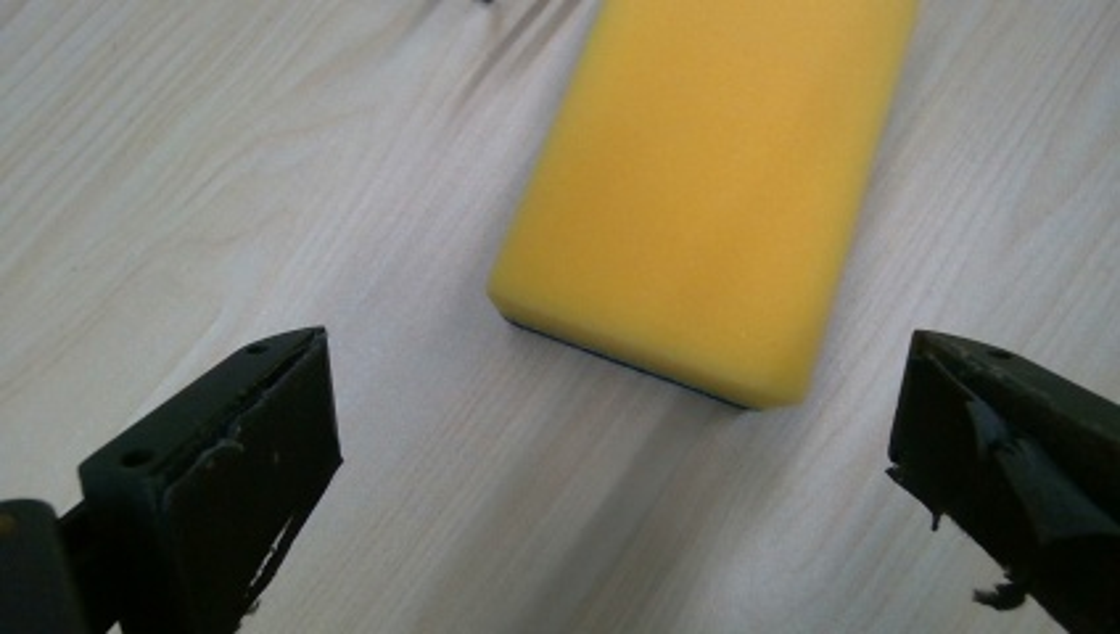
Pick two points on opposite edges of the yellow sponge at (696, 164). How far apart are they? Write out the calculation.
Actual span ~ 6.9 cm
Edges: (555, 123), (857, 211)
Span in the image = sqrt((857 - 555)**2 + (211 - 123)**2) = 315 px
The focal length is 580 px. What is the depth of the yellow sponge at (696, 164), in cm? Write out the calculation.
Depth = focal length * actual span / span in the image = 580 * 6.9 / 315 = 12.7 cm
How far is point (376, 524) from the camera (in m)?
0.145
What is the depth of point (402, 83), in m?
0.169
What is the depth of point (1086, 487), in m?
0.061
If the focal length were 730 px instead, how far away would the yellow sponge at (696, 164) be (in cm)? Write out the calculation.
Depth = focal length * actual span / span in the image = 730 * 6.9 / 315 = 16.0 cm
